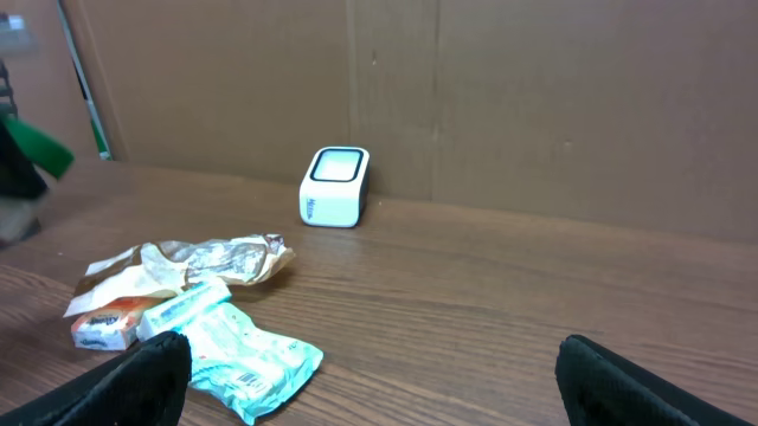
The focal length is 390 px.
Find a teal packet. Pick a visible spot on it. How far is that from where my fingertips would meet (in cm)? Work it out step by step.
Where the fingertips would meet: at (374, 352), depth ≈ 9.5 cm
Teal packet: at (254, 365), depth ≈ 29.7 cm
Ahead = object depth − fingertip depth = 29.7 − 9.5 = 20.2 cm
Right of the fingertips ≈ -9.4 cm
Down from the fingertips ≈ 8.5 cm
Distance = √(ahead² + right² + down²) = √(20.2² + (-9.4)² + 8.5²) = 23.8 cm
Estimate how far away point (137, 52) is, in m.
0.776
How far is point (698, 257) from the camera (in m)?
0.476
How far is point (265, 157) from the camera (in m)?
0.755
